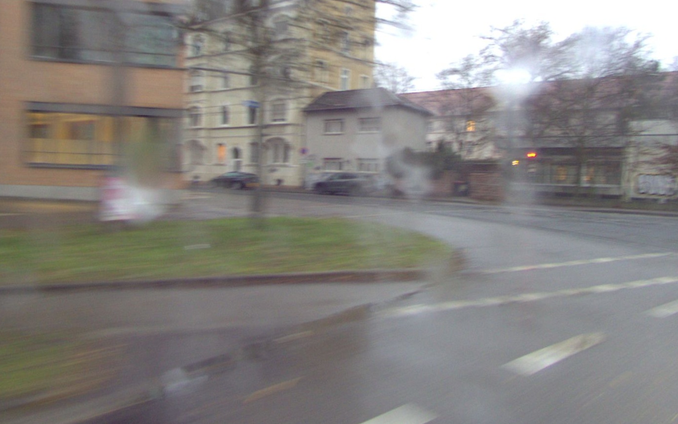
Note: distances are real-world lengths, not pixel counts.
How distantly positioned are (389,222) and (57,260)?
9.43 meters

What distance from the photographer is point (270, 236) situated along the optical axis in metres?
9.36

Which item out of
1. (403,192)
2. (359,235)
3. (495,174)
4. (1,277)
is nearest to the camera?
(1,277)

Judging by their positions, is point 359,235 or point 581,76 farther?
point 581,76

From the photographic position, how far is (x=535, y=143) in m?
36.4

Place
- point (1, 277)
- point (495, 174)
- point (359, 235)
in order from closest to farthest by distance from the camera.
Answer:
1. point (1, 277)
2. point (359, 235)
3. point (495, 174)

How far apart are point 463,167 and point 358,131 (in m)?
8.31

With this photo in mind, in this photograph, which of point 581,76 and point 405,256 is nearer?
point 405,256

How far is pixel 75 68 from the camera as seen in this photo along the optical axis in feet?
51.8

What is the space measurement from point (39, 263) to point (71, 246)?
1432 millimetres

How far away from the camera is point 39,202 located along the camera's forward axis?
1459 cm

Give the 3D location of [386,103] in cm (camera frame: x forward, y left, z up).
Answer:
(3639, -350, 775)

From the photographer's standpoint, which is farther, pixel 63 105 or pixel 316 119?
pixel 316 119

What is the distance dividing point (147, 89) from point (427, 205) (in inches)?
532

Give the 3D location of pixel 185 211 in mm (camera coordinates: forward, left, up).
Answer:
(14646, 4690, -1)

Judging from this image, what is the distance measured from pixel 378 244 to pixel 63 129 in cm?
1752

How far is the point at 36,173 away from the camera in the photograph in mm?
15818

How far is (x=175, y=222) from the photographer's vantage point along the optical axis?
11.6 m

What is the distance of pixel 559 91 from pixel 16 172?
3056 cm

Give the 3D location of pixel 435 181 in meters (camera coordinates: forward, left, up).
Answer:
(35.11, -6.73, 2.10)

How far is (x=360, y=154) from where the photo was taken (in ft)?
126

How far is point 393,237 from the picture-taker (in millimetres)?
10517

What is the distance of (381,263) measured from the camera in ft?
25.8
